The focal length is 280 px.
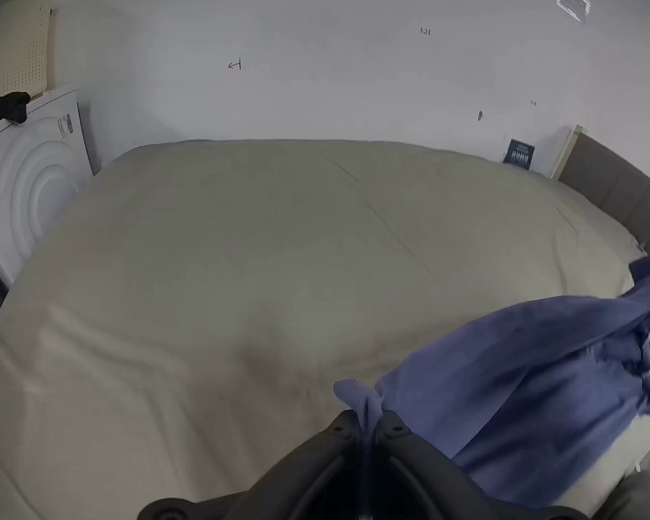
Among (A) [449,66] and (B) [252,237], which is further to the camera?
(A) [449,66]

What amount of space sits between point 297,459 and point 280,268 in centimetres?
33.5

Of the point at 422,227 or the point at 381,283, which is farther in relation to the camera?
the point at 422,227

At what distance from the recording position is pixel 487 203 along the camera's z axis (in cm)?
63.9

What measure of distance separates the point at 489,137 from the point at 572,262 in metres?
0.819

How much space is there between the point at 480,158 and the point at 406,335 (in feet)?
3.399

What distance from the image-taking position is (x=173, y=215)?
0.494 meters

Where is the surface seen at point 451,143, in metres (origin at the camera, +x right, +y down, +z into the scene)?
(0.526, -0.527, 1.053)

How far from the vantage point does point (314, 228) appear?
0.471 meters

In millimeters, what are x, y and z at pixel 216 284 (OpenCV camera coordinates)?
(-151, 30, 364)

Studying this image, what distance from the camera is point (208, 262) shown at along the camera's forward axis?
0.396 meters

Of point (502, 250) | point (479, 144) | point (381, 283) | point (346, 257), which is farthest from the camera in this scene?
point (479, 144)

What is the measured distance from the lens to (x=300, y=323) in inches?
12.72

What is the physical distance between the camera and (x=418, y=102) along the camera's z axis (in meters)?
0.937

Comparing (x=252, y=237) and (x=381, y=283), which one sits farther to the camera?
(x=252, y=237)

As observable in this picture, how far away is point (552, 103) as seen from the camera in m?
0.890

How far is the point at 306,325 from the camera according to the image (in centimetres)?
32.1

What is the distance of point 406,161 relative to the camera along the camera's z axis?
80.0 centimetres

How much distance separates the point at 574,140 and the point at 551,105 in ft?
0.744

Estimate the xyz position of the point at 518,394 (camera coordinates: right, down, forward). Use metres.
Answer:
(0.162, 0.111, 0.172)

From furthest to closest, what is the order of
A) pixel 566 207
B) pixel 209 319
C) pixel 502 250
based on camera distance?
pixel 566 207 → pixel 502 250 → pixel 209 319

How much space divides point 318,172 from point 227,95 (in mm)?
554

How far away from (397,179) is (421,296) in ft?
1.327
